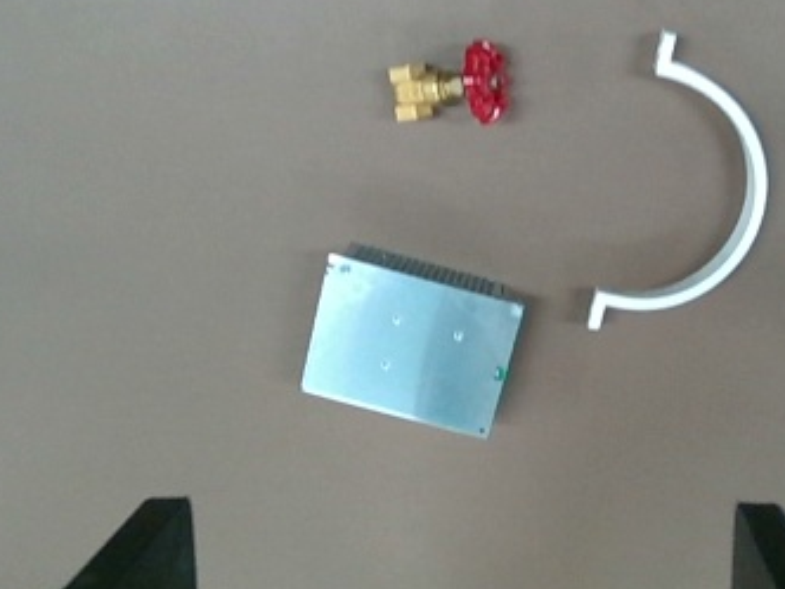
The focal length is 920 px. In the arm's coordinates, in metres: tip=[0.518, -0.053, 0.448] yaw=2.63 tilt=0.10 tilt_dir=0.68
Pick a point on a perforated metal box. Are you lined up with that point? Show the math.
Perforated metal box: at (414, 337)
Where the gripper would land: (530, 175)
Offset right in the picture ~ -0.077 m
Offset up in the picture ~ -0.100 m
Picture right, in the arm's axes = (cos(yaw), sin(yaw)) = (cos(2.63), sin(2.63)) = (-0.872, 0.490)
Picture up, in the arm's axes = (-sin(yaw), cos(yaw)) = (-0.490, -0.872)
Move = offset right * picture right + offset up * picture up = -0.077 * (-0.872, 0.490) + (-0.100) * (-0.490, -0.872) = (0.116, 0.049) m
Goal = tip + move = (0.518, -0.053) + (0.116, 0.049) = (0.634, -0.004) m
Length of the move = sqrt(0.116**2 + 0.049**2) = 0.126 m
Lined up (within 0.02 m)? 0.126 >= 0.02, so no
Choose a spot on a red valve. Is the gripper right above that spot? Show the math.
Red valve: at (483, 76)
Where the gripper would land: (530, 175)
Offset right in the picture ~ -0.026 m
Offset up in the picture ~ 0.067 m
Picture right, in the arm's axes = (cos(yaw), sin(yaw)) = (cos(2.63), sin(2.63)) = (-0.872, 0.490)
Picture up, in the arm's axes = (-sin(yaw), cos(yaw)) = (-0.490, -0.872)
Move = offset right * picture right + offset up * picture up = -0.026 * (-0.872, 0.490) + 0.067 * (-0.490, -0.872) = (-0.010, -0.071) m
Goal = tip + move = (0.518, -0.053) + (-0.010, -0.071) = (0.508, -0.124) m
Length of the move = sqrt((-0.010)**2 + (-0.071)**2) = 0.072 m
Lined up (within 0.02 m)? 0.072 >= 0.02, so no
